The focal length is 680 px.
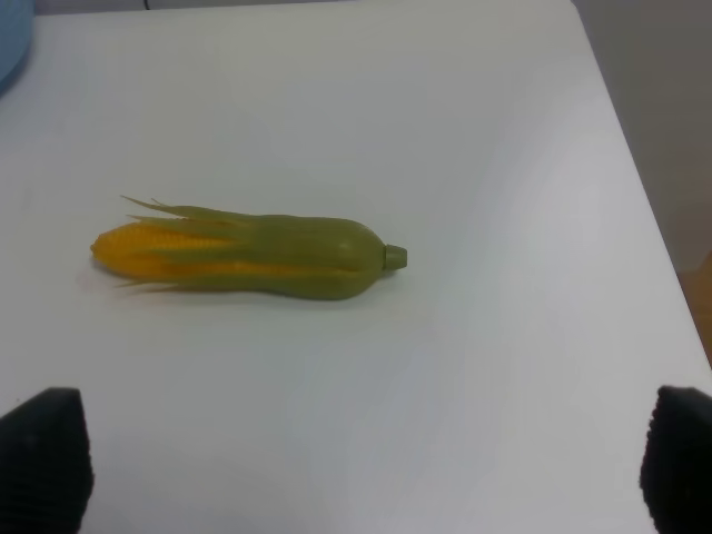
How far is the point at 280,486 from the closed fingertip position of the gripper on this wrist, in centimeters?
26.9

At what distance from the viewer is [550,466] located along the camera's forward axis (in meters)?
0.377

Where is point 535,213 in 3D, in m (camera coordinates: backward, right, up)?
(-0.487, 0.127, 0.039)

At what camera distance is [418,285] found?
45.0cm

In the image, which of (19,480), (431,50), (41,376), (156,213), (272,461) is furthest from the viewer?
(431,50)

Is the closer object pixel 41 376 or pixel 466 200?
pixel 41 376

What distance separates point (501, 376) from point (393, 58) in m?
0.309

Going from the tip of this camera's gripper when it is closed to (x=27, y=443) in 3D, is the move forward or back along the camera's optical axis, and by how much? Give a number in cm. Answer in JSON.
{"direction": "back", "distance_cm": 2.3}

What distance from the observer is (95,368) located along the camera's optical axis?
0.411 m

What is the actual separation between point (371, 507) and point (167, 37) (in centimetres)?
44.3

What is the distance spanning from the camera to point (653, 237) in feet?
1.551

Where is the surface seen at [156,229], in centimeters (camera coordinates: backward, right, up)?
(-43.1, -12.8, 2.4)

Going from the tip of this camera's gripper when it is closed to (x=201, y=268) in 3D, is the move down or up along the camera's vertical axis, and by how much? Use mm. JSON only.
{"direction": "up", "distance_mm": 29}

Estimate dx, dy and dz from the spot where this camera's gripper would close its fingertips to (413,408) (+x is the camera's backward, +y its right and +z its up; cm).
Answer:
(-27.7, 3.0, -5.3)

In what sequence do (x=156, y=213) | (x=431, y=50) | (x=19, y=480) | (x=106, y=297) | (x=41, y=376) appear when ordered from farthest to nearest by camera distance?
(x=431, y=50)
(x=156, y=213)
(x=106, y=297)
(x=41, y=376)
(x=19, y=480)

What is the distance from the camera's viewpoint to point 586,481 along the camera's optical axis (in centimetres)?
37.3

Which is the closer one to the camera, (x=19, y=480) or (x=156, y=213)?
(x=19, y=480)

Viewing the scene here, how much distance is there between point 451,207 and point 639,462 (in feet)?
0.680

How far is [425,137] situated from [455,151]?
0.027 meters

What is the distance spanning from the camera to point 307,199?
1.615 feet

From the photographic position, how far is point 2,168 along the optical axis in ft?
1.658

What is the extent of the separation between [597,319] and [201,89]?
14.07 inches

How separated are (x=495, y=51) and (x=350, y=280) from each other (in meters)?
0.287

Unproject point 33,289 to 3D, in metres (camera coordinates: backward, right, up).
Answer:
(-0.443, -0.210, -0.014)

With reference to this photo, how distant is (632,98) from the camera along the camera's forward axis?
89.8 centimetres

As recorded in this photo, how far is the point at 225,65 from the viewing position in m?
0.580

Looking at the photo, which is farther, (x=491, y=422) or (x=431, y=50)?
(x=431, y=50)
